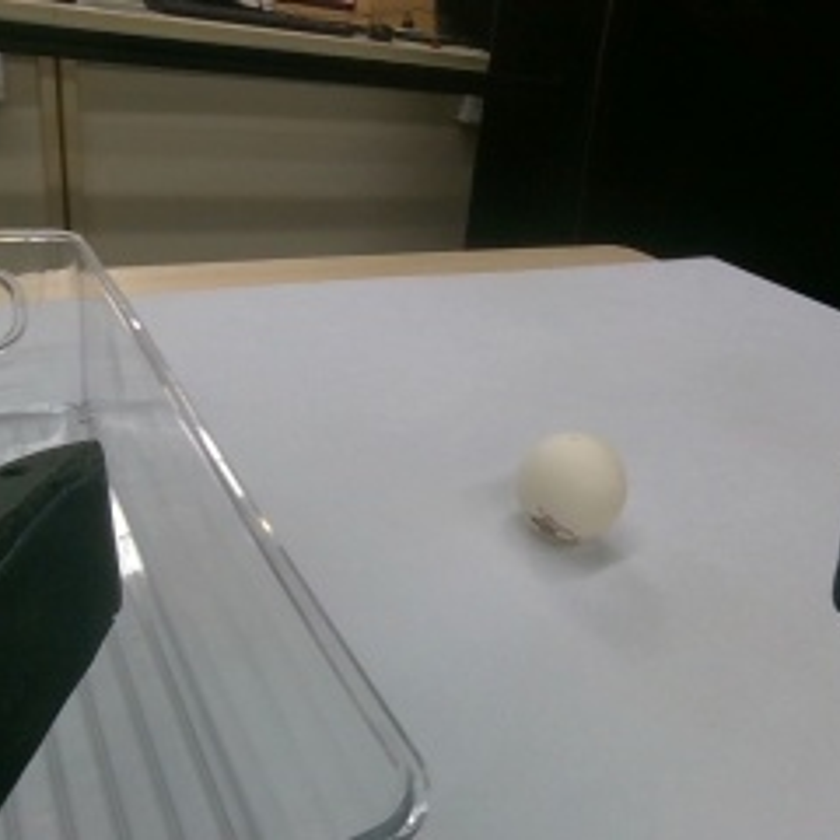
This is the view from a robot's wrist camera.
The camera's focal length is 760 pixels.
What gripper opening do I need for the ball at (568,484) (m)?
About 0.037 metres.
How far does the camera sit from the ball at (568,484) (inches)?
About 10.2 inches.
